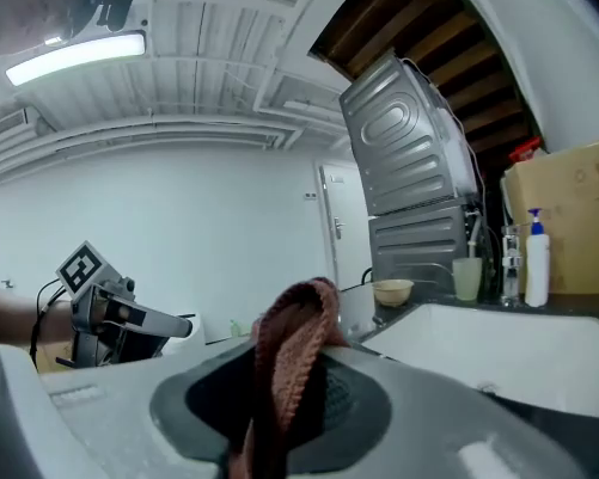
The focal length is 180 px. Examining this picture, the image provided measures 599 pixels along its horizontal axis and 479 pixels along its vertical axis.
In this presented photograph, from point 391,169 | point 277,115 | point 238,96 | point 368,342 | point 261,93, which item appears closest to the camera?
point 368,342

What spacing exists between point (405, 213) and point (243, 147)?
2.178 meters

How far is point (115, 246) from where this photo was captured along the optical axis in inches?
52.77

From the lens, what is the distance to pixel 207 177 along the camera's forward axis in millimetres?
1954

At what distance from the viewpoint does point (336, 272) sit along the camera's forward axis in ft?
8.920

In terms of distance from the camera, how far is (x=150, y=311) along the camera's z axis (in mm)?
161

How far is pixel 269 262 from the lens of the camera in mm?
2235

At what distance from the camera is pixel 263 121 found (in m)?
1.906

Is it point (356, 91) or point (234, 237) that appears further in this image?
point (234, 237)

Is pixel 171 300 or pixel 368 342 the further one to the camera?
pixel 171 300

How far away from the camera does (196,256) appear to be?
1794mm

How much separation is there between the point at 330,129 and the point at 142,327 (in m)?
2.906

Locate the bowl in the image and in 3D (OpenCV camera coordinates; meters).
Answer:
[395, 292], at (0.252, 0.133, 0.444)

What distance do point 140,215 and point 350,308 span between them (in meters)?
2.192

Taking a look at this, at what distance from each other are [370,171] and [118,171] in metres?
2.528

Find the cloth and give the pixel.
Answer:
[291,349]

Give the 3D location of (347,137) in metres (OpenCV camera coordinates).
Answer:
(0.775, -1.576, 2.644)

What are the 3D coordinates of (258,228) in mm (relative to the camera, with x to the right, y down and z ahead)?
(-504, -138, 2211)

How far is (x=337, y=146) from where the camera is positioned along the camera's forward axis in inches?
112.11
